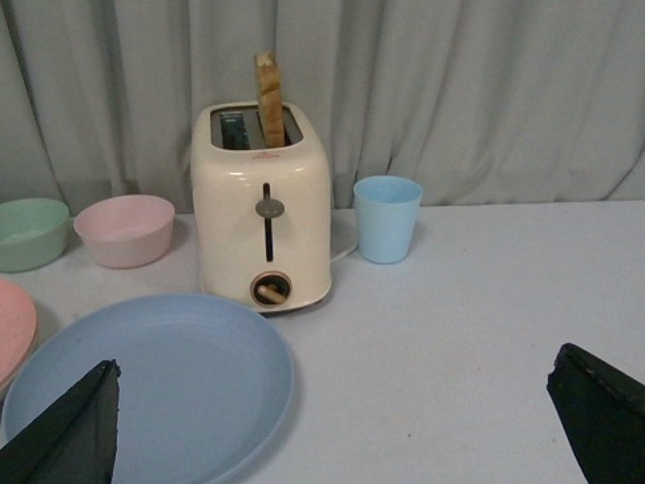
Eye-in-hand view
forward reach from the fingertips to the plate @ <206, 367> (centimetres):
27.6
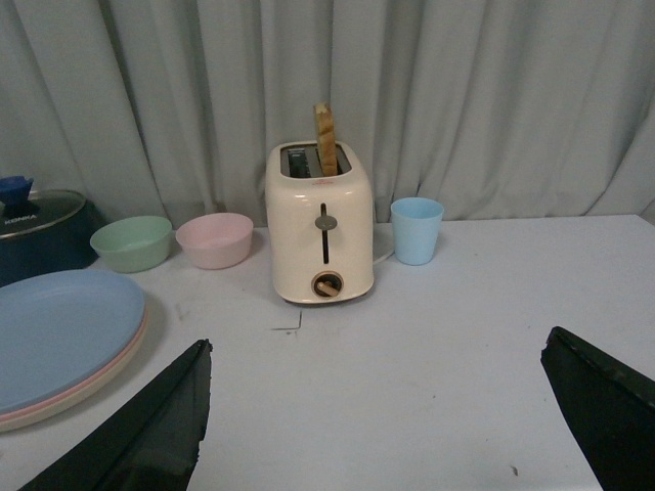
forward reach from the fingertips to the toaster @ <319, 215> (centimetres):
34.3
